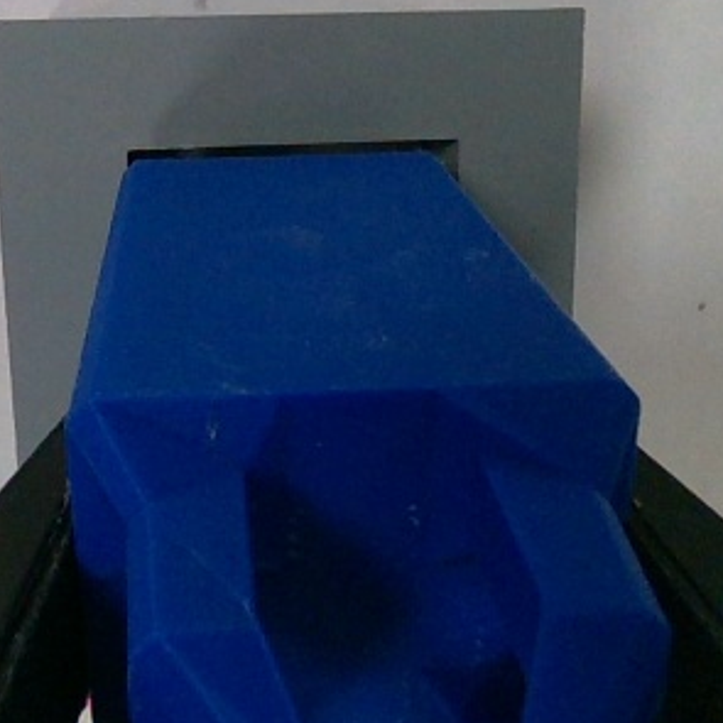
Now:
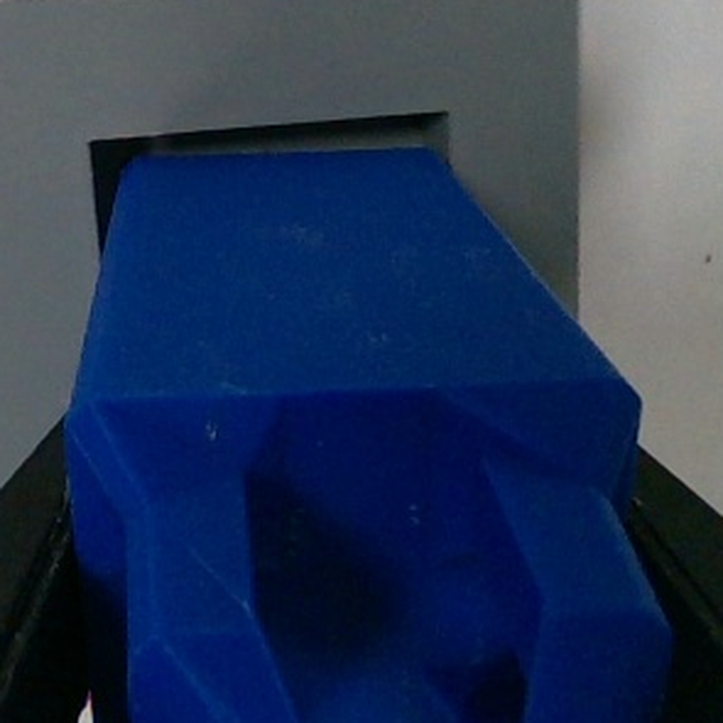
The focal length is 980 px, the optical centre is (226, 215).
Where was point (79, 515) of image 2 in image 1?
on the gripper
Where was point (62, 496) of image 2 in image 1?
on the gripper
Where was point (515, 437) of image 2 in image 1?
on the gripper
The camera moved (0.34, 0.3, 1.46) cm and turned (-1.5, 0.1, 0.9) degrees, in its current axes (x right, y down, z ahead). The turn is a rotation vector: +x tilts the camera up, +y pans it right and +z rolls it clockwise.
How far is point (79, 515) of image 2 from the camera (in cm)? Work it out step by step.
Match in image 1: it moves with the camera, so can't triangulate
Depth by eye ≈ 7.5 cm
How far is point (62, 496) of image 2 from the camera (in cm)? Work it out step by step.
Match in image 1: it moves with the camera, so can't triangulate
Depth by eye ≈ 7.9 cm
